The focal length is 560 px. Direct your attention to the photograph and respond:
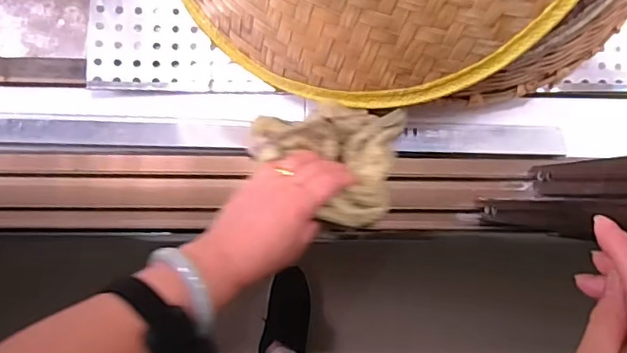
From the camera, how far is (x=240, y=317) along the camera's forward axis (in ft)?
4.068

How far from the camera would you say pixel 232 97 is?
21.68 inches

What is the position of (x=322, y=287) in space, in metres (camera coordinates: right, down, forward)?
(0.020, 0.248, 1.250)

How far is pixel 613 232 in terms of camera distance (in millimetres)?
291

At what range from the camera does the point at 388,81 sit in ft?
1.574

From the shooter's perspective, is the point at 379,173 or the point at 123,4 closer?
the point at 379,173

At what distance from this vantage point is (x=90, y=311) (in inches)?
14.04

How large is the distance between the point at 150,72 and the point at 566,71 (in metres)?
0.403

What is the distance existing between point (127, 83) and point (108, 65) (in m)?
0.024

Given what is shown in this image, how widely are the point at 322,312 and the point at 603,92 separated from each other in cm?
83.0

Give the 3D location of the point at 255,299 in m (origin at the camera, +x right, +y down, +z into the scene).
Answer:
(-0.130, 0.273, 1.236)

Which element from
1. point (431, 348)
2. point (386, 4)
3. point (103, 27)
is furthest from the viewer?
point (431, 348)

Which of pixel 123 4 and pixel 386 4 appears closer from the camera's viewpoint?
pixel 386 4

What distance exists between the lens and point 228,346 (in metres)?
1.242

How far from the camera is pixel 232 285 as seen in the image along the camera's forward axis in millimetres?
409

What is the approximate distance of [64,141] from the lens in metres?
0.540

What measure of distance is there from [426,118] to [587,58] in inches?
6.64

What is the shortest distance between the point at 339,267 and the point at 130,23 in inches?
32.86

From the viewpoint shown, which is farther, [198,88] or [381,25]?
[198,88]

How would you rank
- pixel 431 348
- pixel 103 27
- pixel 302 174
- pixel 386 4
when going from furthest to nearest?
1. pixel 431 348
2. pixel 103 27
3. pixel 302 174
4. pixel 386 4

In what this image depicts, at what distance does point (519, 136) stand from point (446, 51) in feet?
0.497

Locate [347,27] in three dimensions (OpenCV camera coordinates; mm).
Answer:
(27, -118, 441)

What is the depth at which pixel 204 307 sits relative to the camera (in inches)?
15.60
